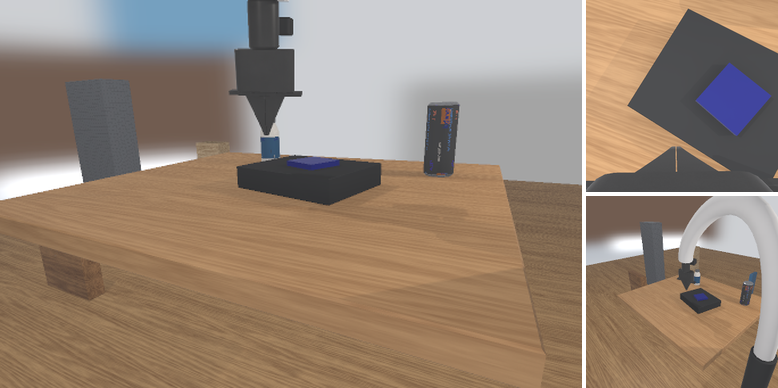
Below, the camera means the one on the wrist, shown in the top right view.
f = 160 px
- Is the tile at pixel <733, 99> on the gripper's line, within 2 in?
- No.
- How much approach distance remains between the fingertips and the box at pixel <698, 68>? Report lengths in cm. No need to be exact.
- About 7 cm.
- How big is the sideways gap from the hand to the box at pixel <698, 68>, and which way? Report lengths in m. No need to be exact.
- 0.03 m to the right.
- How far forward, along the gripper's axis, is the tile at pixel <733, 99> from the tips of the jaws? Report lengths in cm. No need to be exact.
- About 5 cm.
